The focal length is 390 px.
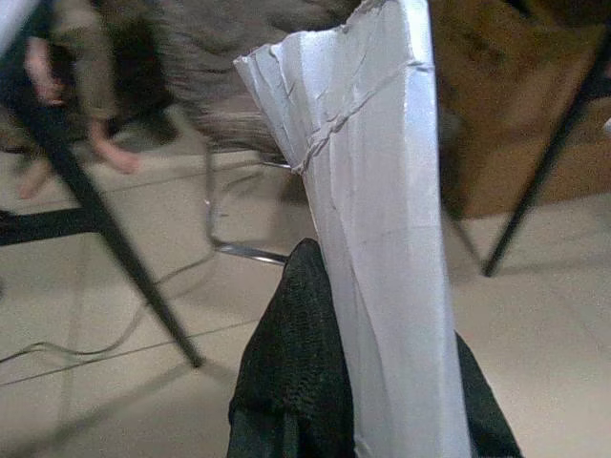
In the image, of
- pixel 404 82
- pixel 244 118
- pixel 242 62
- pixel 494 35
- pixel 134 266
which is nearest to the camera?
pixel 404 82

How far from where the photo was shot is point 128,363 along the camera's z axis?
821 mm

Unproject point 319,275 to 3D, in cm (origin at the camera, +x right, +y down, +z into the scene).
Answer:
(0.2, 0.8, 7.1)

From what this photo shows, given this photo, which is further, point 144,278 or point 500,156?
point 500,156

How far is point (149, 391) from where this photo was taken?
31.06 inches

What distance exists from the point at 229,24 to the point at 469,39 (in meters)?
0.53

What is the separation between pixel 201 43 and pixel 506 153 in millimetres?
678

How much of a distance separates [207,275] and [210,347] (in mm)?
184

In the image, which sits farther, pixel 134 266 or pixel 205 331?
pixel 205 331

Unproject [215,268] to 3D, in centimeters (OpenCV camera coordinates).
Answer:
(-22.8, 9.2, 95.8)

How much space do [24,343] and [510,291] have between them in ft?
3.60

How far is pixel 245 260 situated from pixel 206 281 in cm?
10.6

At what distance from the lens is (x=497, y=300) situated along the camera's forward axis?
0.89 metres

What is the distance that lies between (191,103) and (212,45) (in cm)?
11.1

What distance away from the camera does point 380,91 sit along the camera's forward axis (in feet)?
0.21

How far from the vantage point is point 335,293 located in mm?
66

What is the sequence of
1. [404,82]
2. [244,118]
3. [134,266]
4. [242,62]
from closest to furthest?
[404,82] < [242,62] < [134,266] < [244,118]

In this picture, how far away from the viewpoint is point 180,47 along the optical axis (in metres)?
0.61

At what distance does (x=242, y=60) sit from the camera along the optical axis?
107mm

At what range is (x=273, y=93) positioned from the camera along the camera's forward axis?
0.328ft

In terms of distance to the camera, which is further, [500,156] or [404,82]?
[500,156]

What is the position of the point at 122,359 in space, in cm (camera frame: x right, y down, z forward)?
(-39.4, 27.2, 82.7)

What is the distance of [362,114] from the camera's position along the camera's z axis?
0.07 m
